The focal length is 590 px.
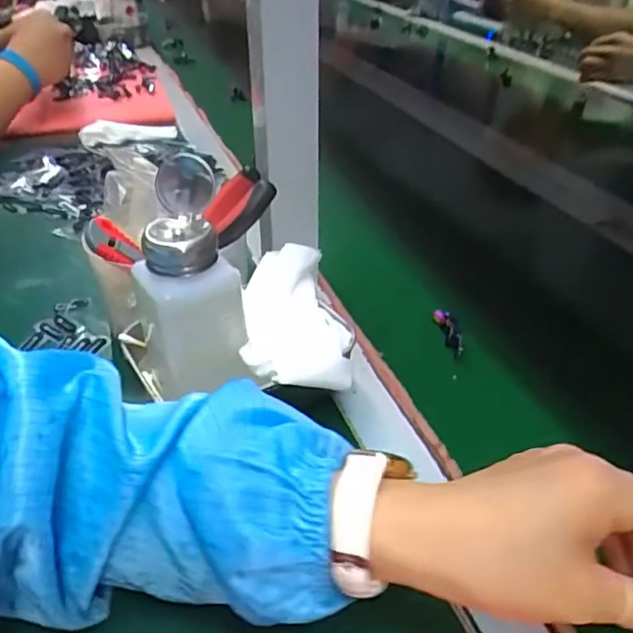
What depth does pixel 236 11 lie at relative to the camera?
147.0cm

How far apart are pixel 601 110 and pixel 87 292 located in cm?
84.1

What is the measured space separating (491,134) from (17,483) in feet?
6.252

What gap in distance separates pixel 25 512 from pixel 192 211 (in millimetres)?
182

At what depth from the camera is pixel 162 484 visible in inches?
10.14

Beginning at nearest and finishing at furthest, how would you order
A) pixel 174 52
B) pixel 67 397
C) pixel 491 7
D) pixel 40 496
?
1. pixel 40 496
2. pixel 67 397
3. pixel 174 52
4. pixel 491 7

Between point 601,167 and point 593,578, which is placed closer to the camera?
point 593,578

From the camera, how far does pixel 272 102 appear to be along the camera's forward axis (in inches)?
31.29

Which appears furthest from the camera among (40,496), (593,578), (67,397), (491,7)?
(491,7)

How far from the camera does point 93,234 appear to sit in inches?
15.43

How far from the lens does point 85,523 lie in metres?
0.254

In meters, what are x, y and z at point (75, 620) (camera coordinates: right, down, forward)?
(-0.109, 0.137, 0.267)

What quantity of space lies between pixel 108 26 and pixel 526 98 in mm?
1141

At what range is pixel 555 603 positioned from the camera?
0.215 meters

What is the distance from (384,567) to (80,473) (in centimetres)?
13.7

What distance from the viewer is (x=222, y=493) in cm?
23.5

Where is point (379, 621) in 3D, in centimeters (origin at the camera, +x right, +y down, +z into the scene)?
(3.0, 14.5, 28.1)

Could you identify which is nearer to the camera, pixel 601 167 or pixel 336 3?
pixel 601 167

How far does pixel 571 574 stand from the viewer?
0.212 m

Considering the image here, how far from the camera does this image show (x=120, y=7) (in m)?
1.163

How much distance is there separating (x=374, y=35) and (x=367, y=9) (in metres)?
0.065

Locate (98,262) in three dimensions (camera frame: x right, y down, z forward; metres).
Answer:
(-0.147, -0.037, 0.399)

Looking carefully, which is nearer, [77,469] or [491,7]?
[77,469]
